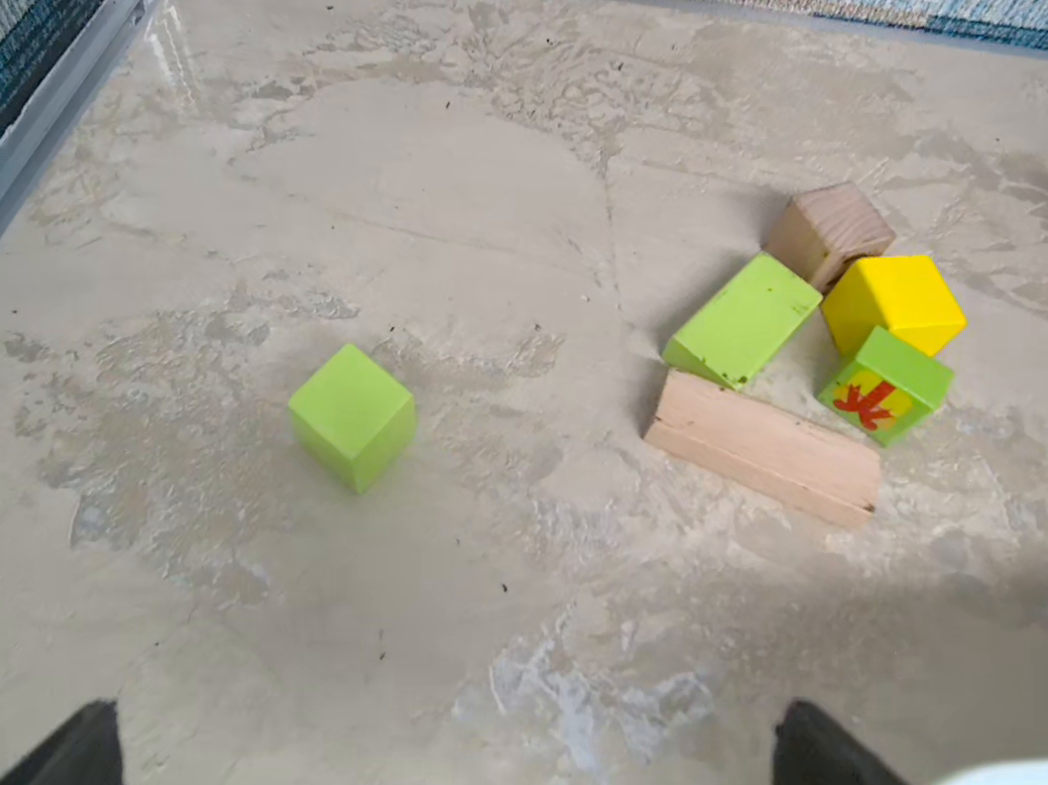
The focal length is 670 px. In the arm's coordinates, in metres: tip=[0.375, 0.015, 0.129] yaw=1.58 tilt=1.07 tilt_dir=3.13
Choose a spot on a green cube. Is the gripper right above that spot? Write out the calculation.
Green cube: at (353, 415)
Spot straight below the gripper: (438, 784)
Gap right in the image ≈ -0.029 m
Gap up in the image ≈ 0.092 m
Image right, in the arm's axes = (cos(yaw), sin(yaw)) = (cos(1.58), sin(1.58)) = (-0.009, 1.000)
Image up, in the arm's axes = (-sin(yaw), cos(yaw)) = (-1.000, -0.009)
Move = gap right × image right + gap up × image up = -0.029 × (-0.009, 1.000) + 0.092 × (-1.000, -0.009) = (-0.092, -0.030) m
New position = tip + move = (0.375, 0.015) + (-0.092, -0.030) = (0.283, -0.015) m
Distance to move = √((-0.092)² + (-0.030)²) = 0.097 m
Lined up (within 0.02 m)? 0.097 ≥ 0.02, so no
